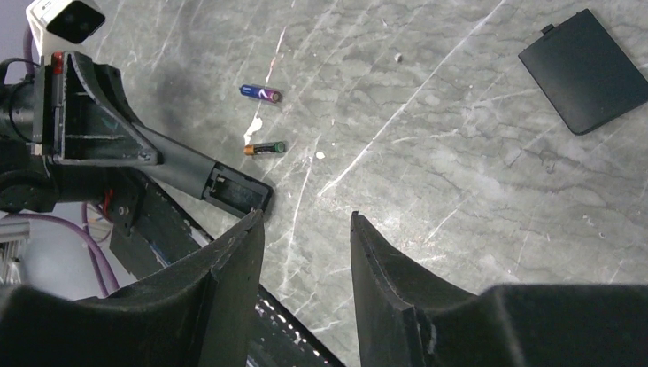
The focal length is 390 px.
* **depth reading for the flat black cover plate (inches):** 8
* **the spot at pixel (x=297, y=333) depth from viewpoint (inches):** 13
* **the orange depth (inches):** can't see any orange
